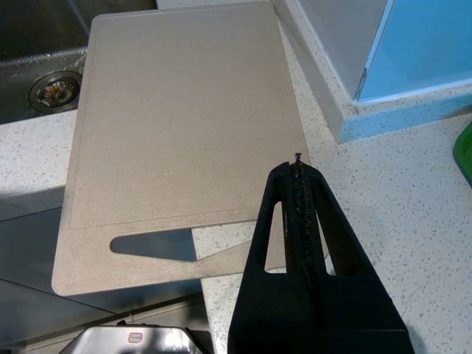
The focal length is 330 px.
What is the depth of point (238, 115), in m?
0.361
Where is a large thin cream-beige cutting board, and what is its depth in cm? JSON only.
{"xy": [188, 121], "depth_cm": 36.0}
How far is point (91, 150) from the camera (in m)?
0.346
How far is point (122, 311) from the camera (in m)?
1.019
